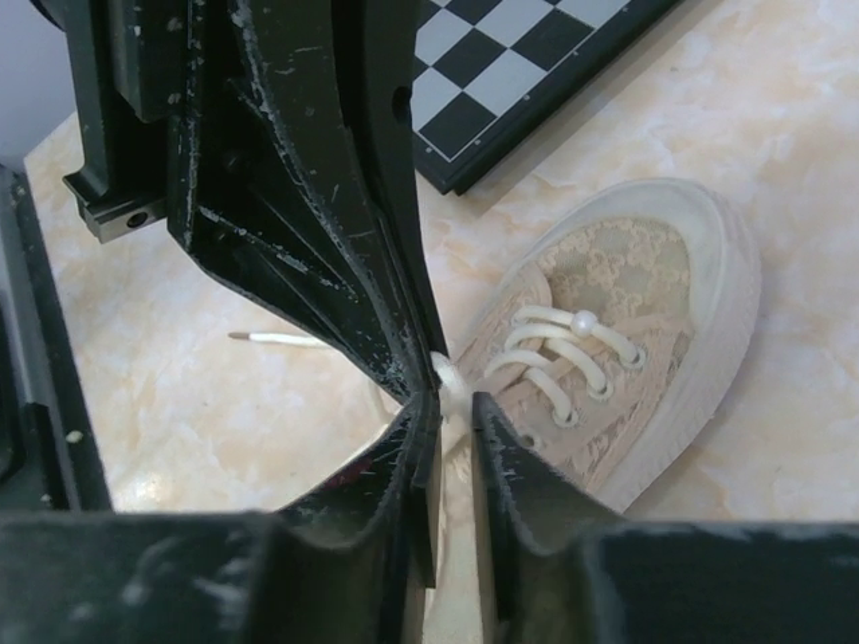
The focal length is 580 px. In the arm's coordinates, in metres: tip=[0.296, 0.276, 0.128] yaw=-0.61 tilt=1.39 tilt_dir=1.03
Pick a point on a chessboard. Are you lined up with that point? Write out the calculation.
Chessboard: at (509, 57)
Spot straight below the gripper: (556, 498)
Error right in the image ≈ -0.001 m
Error up in the image ≈ 0.239 m
Image right, in the arm's axes = (cos(yaw), sin(yaw)) = (cos(-0.61), sin(-0.61)) = (0.820, -0.573)
Image up, in the arm's axes = (-sin(yaw), cos(yaw)) = (0.573, 0.820)
Move = error right × image right + error up × image up = -0.001 × (0.820, -0.573) + 0.239 × (0.573, 0.820) = (0.136, 0.197) m
Goal = tip + move = (0.296, 0.276) + (0.136, 0.197) = (0.432, 0.473) m
Distance to move = √(0.136² + 0.197²) = 0.239 m
Lined up (within 0.02 m)? 0.239 ≥ 0.02, so no
